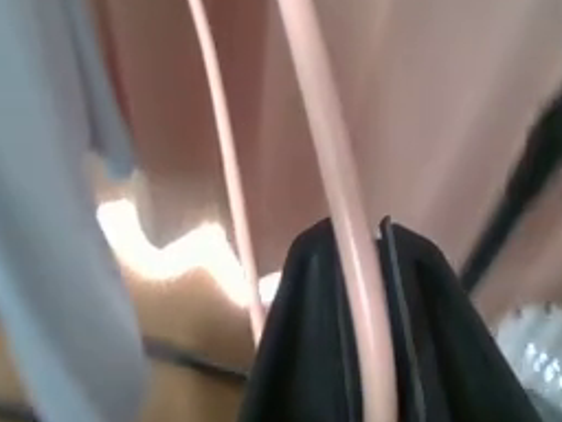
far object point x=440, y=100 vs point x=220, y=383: point x=220, y=383
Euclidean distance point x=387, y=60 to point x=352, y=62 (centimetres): 4
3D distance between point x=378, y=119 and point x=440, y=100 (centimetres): 9
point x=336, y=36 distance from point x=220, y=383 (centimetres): 57
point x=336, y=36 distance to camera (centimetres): 75
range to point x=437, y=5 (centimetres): 69
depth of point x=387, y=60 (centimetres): 76
